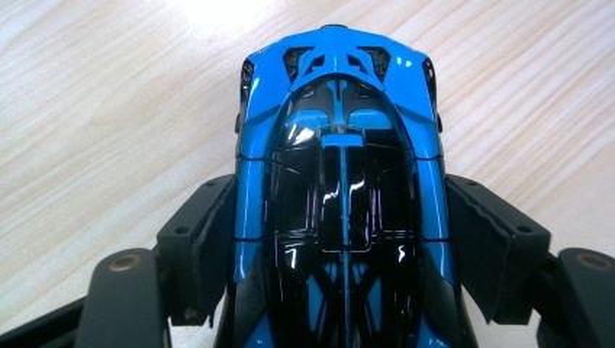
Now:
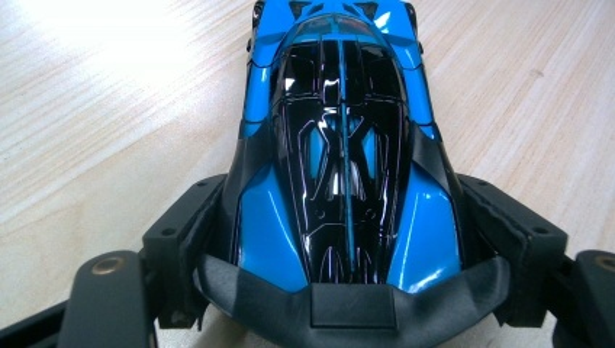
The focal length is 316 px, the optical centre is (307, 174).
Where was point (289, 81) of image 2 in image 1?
moved
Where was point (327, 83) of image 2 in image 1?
moved
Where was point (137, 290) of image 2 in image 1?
on the gripper
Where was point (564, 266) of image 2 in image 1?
on the gripper
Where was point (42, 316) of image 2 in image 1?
on the gripper
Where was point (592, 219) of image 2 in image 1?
out of view
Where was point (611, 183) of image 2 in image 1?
out of view
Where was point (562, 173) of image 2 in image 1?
out of view
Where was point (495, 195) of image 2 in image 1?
on the gripper
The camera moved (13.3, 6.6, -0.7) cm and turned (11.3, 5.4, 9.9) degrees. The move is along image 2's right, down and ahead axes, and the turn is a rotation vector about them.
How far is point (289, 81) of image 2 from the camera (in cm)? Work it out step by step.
Same point in image 1: it moved, so can't triangulate
Estimated depth: about 8.8 cm
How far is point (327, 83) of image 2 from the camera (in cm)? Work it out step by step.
Same point in image 1: it moved, so can't triangulate
Estimated depth: about 8.4 cm
